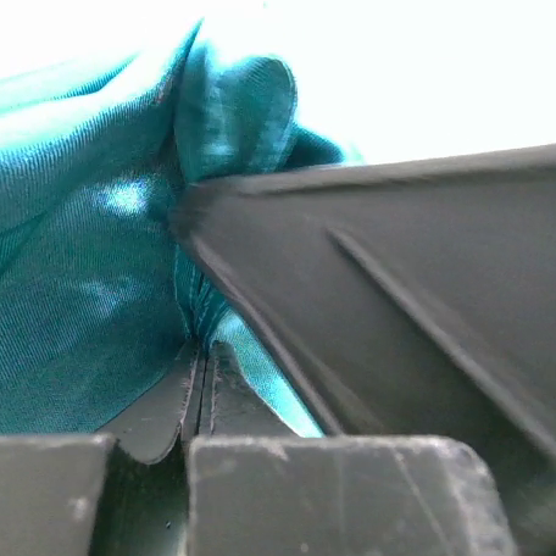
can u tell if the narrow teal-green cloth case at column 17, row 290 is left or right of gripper left
